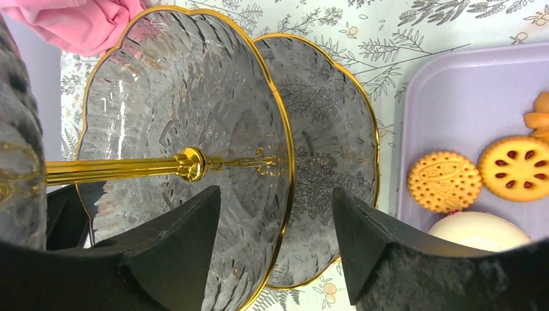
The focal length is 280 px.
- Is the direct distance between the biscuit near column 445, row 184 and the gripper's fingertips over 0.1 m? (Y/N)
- Y.
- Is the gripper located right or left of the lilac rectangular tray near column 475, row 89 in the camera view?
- Left.
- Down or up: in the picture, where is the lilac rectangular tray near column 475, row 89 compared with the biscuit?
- Up.
